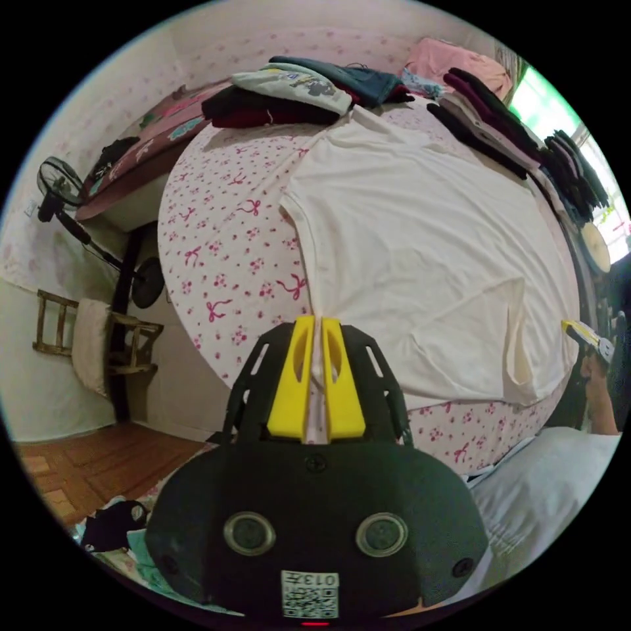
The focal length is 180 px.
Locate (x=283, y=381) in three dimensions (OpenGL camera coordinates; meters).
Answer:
(-0.015, -0.027, -0.076)

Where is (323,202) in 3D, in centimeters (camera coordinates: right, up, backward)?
(0.7, 13.4, -18.7)

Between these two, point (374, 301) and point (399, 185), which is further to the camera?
point (399, 185)

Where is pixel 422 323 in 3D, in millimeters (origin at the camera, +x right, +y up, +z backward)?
(100, -4, -159)

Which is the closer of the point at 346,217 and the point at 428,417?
the point at 428,417

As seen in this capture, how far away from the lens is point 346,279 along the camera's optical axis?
6.63 inches

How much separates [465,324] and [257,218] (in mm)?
256

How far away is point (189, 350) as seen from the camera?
2.786 feet

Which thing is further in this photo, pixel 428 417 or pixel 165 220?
pixel 165 220

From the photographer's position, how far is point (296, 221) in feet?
0.594

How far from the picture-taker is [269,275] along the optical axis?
0.171 metres

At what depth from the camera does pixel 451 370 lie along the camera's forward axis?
0.151 metres

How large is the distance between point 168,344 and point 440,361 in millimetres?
1214

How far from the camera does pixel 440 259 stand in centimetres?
17.1

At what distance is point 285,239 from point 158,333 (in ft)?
3.819

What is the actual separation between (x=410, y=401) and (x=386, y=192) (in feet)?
0.777

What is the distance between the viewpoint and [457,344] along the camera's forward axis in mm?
155

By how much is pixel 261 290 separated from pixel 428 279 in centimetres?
16.8

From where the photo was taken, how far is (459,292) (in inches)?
6.49

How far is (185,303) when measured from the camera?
0.551 feet

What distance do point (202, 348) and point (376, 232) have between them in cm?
21.5
